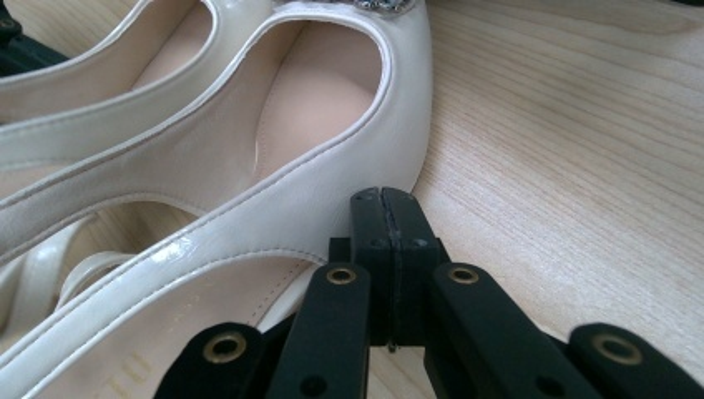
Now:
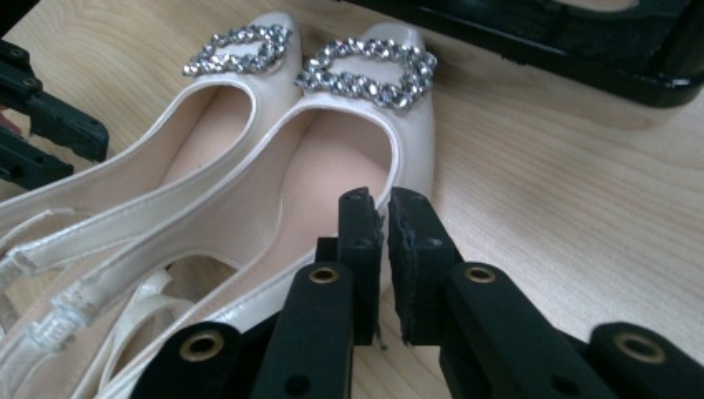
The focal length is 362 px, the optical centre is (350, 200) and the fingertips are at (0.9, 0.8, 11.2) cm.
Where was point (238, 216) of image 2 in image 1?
[206, 155]
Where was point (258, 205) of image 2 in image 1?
[228, 145]
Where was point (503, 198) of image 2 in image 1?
[510, 124]
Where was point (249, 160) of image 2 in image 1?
[212, 91]
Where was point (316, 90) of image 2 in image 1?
[286, 1]
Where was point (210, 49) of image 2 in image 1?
out of view
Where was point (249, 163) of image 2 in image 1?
[212, 95]
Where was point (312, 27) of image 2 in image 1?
out of view
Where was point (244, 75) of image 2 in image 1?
out of view
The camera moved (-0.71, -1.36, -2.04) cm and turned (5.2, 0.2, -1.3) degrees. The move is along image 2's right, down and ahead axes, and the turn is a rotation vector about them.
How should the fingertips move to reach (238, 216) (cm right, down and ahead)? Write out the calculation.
In image 1: (206, 155)
Lens distortion: small
With the camera's turn undone = (206, 155) rotated by (-5.2, -0.2, 1.3) degrees = (206, 185)
Parallax in x = 206 - 238 = -32 px
Pixels from centre = 206 - 350 = -144 px
Depth = (focal length × move right - pixels from centre × move ahead) / parallax = (362 × (-0.71) - (-144) × (-2.04)) / (-32) = (-257.02 - 293.76) / (-32) = -550.78 / (-32) = 17.2 cm
Right of the camera = (x - centre x) × depth / focal length = (238 - 350) × 17.2 / 362 = -5.3 cm
Down from the camera = (y - centre y) × depth / focal length = (216 - 200) × 17.2 / 362 = 0.8 cm
Offset = (right, down, depth) - fingertips = (-5.3, 0.8, 17.2) - (0.9, 0.8, 11.2) = (-6.2, 0.0, 6.0) cm
Would closing now pinch that exact spot? no
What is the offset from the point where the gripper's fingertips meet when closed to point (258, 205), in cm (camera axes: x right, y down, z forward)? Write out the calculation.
In image 1: (228, 145)
Lens distortion: small
With the camera's turn undone = (228, 145) rotated by (-5.2, -0.2, 1.3) degrees = (229, 175)
Parallax in y = 175 - 205 = -30 px
Pixels from centre = 175 - 200 = -25 px
Depth = (focal length × move down - pixels from centre × move ahead) / parallax = (362 × (-1.36) - (-25) × (-2.04)) / (-30) = (-492.32 - 51) / (-30) = -543.32 / (-30) = 18.1 cm
Right of the camera = (x - centre x) × depth / focal length = (258 - 350) × 18.1 / 362 = -4.6 cm
Down from the camera = (y - centre y) × depth / focal length = (205 - 200) × 18.1 / 362 = 0.2 cm
Offset = (right, down, depth) - fingertips = (-4.6, 0.2, 18.1) - (0.9, 0.8, 11.2) = (-5.5, -0.6, 6.9) cm
Would closing now pinch that exact spot? no
